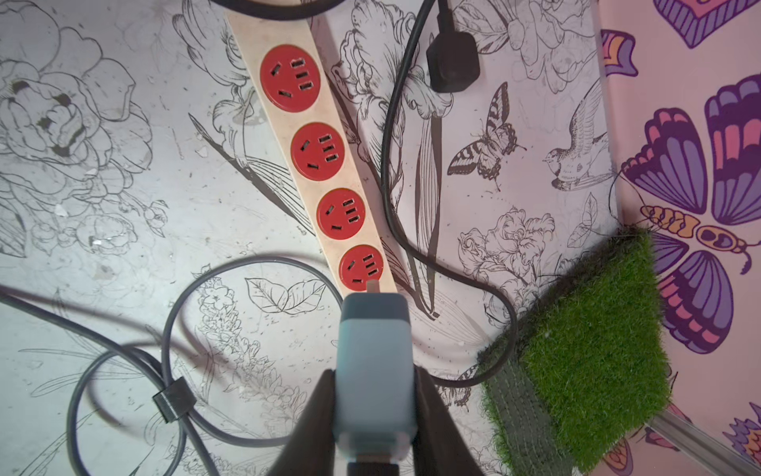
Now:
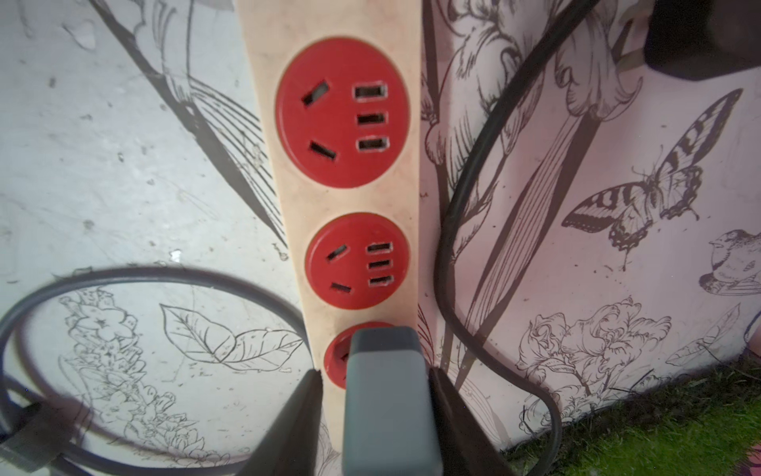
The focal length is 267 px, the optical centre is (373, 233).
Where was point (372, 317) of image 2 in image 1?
[356, 242]
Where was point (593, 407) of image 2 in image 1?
[536, 294]
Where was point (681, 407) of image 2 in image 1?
[587, 272]
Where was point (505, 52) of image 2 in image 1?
[380, 103]
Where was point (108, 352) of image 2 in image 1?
[220, 318]
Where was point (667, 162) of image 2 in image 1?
[488, 126]
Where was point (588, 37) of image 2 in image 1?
[415, 85]
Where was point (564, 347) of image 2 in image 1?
[489, 251]
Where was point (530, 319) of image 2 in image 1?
[457, 237]
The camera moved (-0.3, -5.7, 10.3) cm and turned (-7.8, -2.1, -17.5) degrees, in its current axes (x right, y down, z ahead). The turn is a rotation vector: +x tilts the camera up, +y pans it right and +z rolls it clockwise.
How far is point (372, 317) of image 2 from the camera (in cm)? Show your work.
Match in image 1: (356, 242)
Lens distortion: small
Without the rotation = (356, 242) rotated by (7.8, 2.1, 17.5) degrees = (369, 202)
Parallax in y = 202 - 317 = -115 px
Pixels from centre = 202 - 233 = -31 px
Depth = (focal length * move down - pixels from centre * move ahead) / parallax = (267 * (-5.7) - (-31) * 10.3) / (-115) = (-1521.9 - (-319.3)) / (-115) = -1202.6 / (-115) = 10.5 cm
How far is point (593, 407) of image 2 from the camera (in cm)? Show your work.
Match in image 1: (536, 294)
Lens distortion: small, but non-square pixels can throw off triangulation
Estimated depth ~ 23.6 cm
